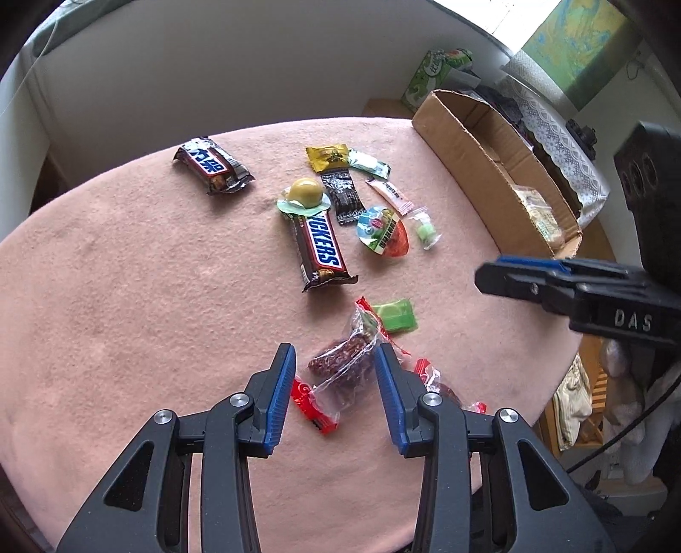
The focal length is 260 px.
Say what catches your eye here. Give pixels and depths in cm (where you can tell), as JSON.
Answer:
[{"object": "orange jelly cup", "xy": [383, 232], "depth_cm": 19.8}, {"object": "pink stick", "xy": [390, 194], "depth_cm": 23.2}, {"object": "black sachet", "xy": [343, 196], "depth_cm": 21.1}, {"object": "clear-wrapped brown date bar", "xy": [345, 362]}, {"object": "yellow-green jelly cup", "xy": [304, 194], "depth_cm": 18.8}, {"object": "green candy", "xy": [394, 315], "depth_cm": 19.3}]

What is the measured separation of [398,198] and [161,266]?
8.33 inches

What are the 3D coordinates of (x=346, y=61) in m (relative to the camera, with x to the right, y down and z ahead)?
(0.032, -0.632, 0.546)

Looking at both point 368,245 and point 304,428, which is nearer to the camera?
point 304,428

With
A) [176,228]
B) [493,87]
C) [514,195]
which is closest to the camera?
[176,228]

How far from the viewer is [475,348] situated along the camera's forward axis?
206 mm

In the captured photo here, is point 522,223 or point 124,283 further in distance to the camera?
point 522,223

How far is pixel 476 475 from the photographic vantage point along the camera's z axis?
0.541 ft

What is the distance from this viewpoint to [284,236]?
19.4 centimetres

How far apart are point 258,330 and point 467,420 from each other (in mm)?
136

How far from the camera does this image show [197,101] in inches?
18.55

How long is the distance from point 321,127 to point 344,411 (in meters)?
0.269

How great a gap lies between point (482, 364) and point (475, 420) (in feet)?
0.527

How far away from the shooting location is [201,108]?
19.64 inches

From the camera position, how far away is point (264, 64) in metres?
0.465

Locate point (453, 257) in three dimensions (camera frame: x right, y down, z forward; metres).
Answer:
(0.115, -0.025, 0.235)

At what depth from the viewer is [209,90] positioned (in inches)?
18.15

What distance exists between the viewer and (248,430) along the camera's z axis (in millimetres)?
67
